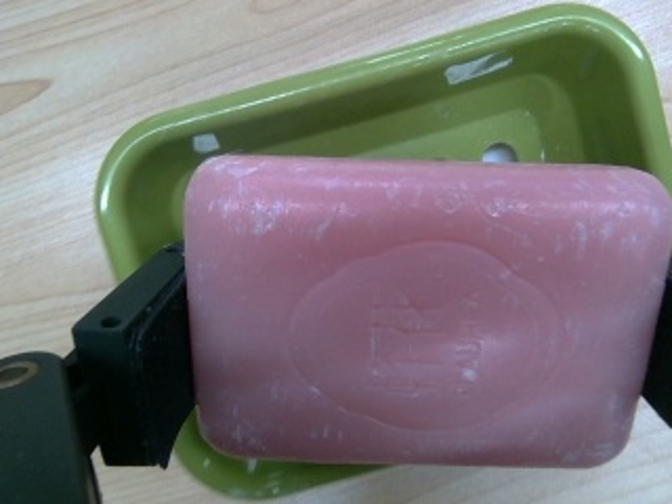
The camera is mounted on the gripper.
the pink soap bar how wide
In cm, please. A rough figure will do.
5

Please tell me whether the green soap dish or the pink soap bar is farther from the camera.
green soap dish

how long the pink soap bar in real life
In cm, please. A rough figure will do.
8

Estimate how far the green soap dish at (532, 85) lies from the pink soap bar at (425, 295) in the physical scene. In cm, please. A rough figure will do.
8

